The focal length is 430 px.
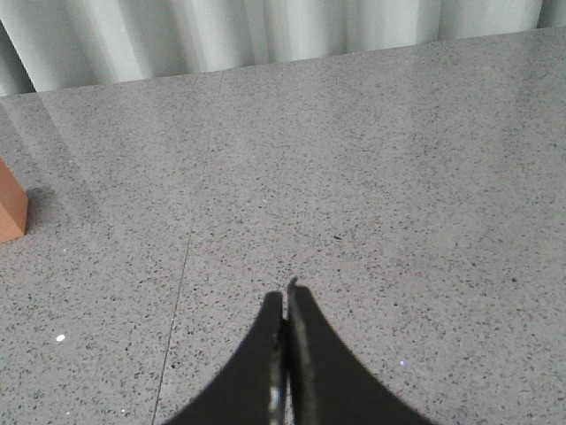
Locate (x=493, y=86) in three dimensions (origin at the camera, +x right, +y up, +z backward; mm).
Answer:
(244, 132, -502)

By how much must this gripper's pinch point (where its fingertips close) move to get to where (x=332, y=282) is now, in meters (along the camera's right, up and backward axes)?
(0.035, -0.026, -0.200)

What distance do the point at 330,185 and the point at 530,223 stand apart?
0.532 feet

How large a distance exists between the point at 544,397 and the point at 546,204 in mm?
166

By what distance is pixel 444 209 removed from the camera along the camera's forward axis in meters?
0.360

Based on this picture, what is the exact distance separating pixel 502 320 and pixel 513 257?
57 millimetres

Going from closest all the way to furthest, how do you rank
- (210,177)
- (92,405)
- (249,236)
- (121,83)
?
(92,405), (249,236), (210,177), (121,83)

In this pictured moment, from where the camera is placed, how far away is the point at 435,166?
40.4 cm

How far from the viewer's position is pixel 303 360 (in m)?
0.080

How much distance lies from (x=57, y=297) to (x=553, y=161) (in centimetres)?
43.1

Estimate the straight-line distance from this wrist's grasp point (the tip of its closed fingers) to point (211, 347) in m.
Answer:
0.189

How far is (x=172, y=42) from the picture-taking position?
25.28 inches

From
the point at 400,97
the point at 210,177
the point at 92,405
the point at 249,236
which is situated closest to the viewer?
the point at 92,405

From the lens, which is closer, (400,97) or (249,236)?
(249,236)

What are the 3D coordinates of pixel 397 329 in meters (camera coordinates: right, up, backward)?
(0.076, -0.082, -0.282)

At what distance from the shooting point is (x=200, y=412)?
2.54 inches

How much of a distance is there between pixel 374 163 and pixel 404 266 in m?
0.130

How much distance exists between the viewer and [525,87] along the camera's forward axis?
1.616 ft

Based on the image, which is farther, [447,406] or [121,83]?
[121,83]

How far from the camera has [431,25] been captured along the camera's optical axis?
2.033ft

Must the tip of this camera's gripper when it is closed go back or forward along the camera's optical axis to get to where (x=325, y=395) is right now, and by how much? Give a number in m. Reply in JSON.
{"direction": "back", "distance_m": 0.049}

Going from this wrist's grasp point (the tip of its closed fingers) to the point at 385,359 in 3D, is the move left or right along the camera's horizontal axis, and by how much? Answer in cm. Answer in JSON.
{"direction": "right", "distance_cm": 6.1}

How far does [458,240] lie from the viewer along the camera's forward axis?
1.093 ft

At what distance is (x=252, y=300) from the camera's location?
312mm

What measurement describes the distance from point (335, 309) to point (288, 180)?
152mm

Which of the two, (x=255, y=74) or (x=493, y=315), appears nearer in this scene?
(x=493, y=315)

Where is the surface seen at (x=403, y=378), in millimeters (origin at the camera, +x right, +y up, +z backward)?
(73, -103, -258)
